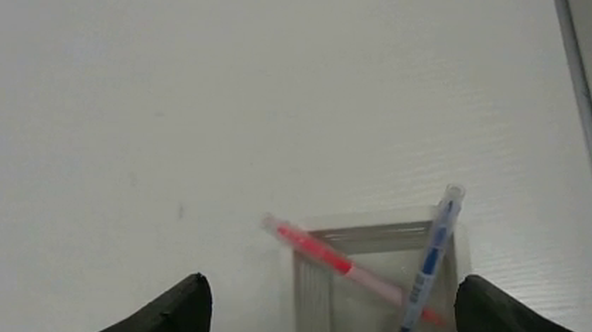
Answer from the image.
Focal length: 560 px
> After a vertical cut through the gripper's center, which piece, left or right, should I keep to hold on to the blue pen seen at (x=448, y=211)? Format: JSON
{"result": "right"}
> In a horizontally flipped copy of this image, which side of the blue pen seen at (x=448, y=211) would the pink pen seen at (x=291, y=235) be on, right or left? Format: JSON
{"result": "right"}
